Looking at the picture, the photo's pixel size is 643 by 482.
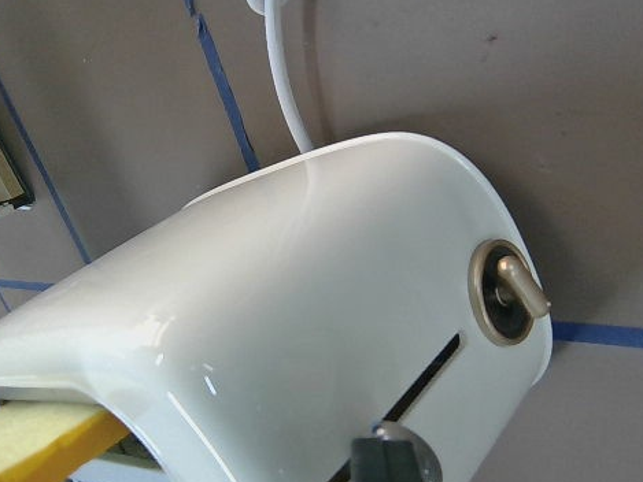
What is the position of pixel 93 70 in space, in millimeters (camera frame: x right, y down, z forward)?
(-142, -107, 403)

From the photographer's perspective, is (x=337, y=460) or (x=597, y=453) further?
(x=597, y=453)

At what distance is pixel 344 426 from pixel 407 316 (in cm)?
4.3

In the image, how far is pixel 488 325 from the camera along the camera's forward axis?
0.220 meters

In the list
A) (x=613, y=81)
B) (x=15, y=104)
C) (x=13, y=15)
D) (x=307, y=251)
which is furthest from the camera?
(x=15, y=104)

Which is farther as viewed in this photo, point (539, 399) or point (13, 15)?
point (13, 15)

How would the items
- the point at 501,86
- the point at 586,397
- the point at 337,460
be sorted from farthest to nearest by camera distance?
the point at 586,397, the point at 501,86, the point at 337,460

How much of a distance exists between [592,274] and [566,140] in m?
0.057

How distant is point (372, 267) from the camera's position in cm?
20.1

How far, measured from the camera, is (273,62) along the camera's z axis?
28.4 centimetres

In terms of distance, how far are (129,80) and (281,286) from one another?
250mm

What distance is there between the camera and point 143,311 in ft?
0.607

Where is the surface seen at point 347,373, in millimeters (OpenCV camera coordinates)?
(7, 38, 181)

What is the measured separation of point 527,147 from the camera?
249 mm

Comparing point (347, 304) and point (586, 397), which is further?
point (586, 397)

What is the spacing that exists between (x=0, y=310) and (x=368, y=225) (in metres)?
0.652

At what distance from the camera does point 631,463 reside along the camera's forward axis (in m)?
0.288

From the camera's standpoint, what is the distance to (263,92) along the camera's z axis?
321mm

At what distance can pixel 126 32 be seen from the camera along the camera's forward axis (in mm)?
366

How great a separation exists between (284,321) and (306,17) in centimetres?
16.2

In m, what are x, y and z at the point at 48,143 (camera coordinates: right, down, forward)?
(-0.204, -0.073, 0.482)

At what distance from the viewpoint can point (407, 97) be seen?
27.2cm

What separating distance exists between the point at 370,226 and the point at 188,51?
18.4 centimetres
